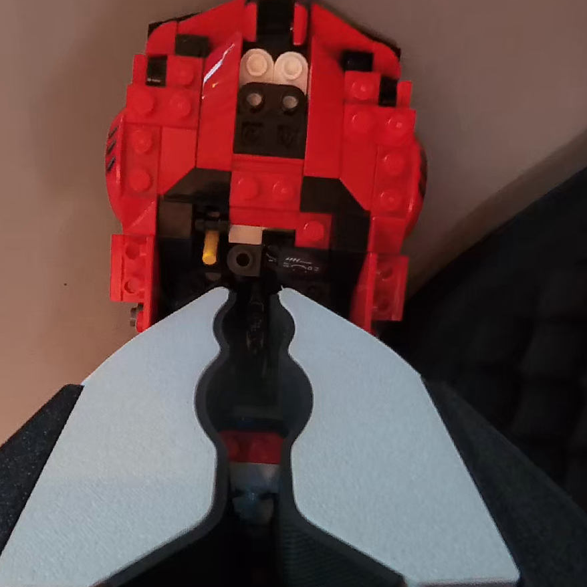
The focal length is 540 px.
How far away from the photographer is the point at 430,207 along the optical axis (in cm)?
15.2

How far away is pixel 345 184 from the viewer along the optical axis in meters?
0.126

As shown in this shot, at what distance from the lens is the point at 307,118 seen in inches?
4.99

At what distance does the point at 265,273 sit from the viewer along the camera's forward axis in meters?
0.135

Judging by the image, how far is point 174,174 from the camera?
0.122 meters

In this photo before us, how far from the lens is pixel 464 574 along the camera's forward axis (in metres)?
0.064

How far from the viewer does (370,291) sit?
127 mm

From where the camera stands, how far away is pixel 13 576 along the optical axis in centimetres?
6.0

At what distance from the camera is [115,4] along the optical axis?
0.141m
